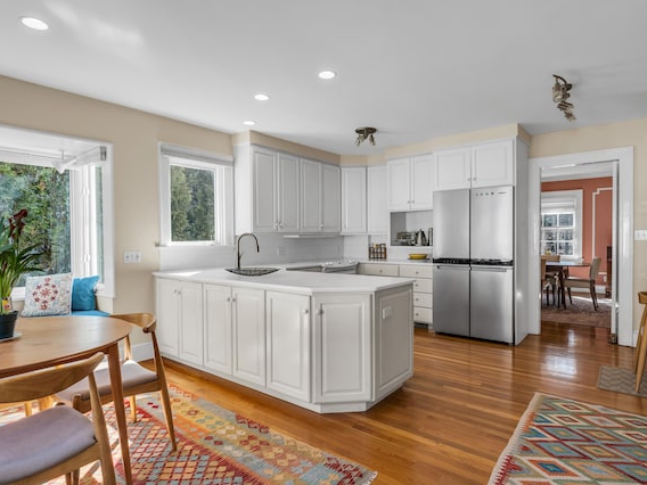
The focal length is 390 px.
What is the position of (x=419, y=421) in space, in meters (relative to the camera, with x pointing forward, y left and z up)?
(2.60, -0.64, -1.19)

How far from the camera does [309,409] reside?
2795 mm

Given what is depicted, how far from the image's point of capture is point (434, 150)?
16.7ft

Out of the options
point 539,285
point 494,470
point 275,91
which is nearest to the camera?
point 494,470

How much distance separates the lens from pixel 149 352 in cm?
401

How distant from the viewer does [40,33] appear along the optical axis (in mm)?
2463

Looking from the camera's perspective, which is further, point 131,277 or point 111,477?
point 131,277

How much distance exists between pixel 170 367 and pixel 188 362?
0.19 meters

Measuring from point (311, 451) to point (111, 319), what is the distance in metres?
1.40

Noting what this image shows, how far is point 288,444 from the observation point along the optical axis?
232cm

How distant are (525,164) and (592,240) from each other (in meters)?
5.10

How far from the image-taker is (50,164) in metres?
4.18

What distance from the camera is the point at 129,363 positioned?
244 centimetres

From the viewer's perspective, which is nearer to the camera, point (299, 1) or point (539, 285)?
point (299, 1)

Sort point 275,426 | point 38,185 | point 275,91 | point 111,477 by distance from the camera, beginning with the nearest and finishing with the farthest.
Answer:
point 111,477
point 275,426
point 275,91
point 38,185

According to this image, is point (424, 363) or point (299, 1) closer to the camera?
point (299, 1)

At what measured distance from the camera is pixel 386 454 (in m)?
2.21

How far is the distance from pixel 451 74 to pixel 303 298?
2110mm

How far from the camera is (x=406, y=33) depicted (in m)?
2.49

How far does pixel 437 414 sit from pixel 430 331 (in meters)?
2.51

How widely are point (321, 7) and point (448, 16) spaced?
2.43 ft

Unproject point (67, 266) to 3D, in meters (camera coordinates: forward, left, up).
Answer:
(4.29, 2.78, -0.27)

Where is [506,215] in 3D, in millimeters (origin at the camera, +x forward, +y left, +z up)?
(4478, -2079, 303)
